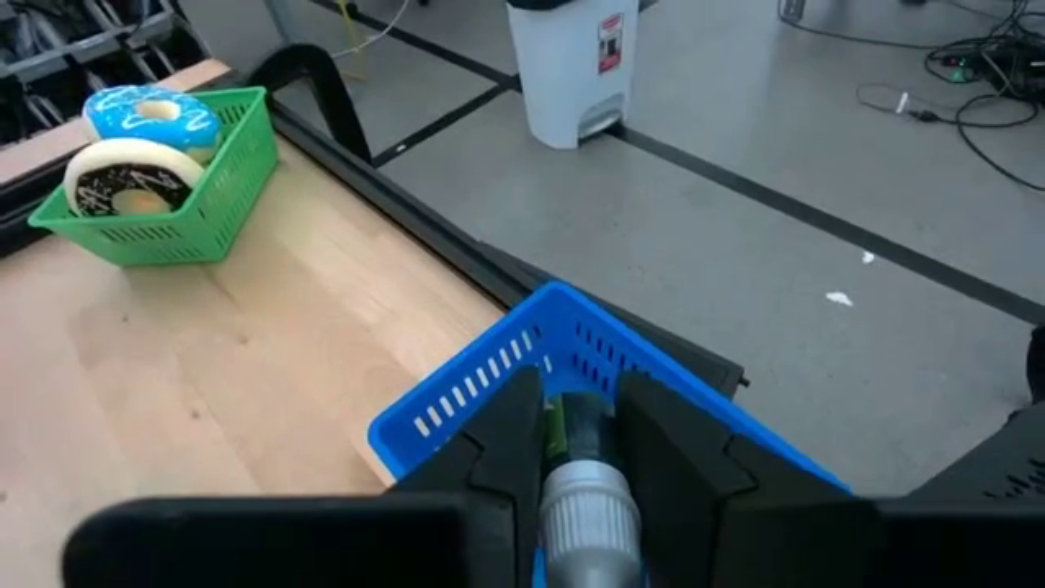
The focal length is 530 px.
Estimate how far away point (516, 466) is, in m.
0.065
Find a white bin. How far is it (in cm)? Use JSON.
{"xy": [572, 35], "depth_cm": 144.8}
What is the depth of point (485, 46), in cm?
226.4
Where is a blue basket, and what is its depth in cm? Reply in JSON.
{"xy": [560, 335], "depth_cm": 26.3}
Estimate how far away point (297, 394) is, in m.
0.296
